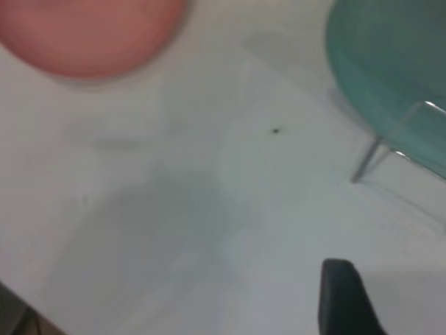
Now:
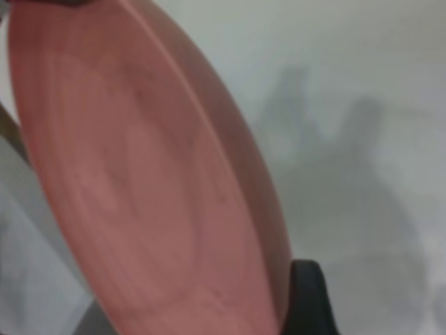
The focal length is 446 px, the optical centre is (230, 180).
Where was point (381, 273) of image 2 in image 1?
[197, 233]
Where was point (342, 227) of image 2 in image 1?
[163, 200]
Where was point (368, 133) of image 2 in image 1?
[180, 118]
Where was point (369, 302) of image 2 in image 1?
[189, 259]
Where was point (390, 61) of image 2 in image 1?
[193, 58]
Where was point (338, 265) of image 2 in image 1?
[162, 232]
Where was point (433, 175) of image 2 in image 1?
[232, 150]
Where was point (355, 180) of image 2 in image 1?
[172, 158]
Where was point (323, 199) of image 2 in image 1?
[145, 178]
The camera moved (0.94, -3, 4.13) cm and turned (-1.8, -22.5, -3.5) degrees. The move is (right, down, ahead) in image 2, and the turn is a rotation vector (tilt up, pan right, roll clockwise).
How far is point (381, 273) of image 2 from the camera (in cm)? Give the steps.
In image 1: (197, 233)
Lens distortion: small
With the camera's turn undone = (197, 233) rotated by (1.8, 22.5, 3.5) degrees = (374, 224)
Disparity in y = 224 − 273 = -49 px
Pixels from centre = 224 − 180 = 44 px
Depth = (focal length × move down − pixels from centre × move ahead) ÷ disparity = (446 × (-3) − 44 × 4.13) ÷ (-49) = (-1338 − 181.72) ÷ (-49) = -1519.72 ÷ (-49) = 31.0 cm
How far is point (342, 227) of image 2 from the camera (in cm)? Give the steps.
In image 1: (163, 200)
Lens distortion: small
With the camera's turn undone = (163, 200) rotated by (1.8, 22.5, 3.5) degrees = (340, 187)
Disparity in y = 187 − 227 = -40 px
Pixels from centre = 187 − 180 = 7 px
Depth = (focal length × move down − pixels from centre × move ahead) ÷ disparity = (446 × (-3) − 7 × 4.13) ÷ (-40) = (-1338 − 28.91) ÷ (-40) = -1366.91 ÷ (-40) = 34.2 cm
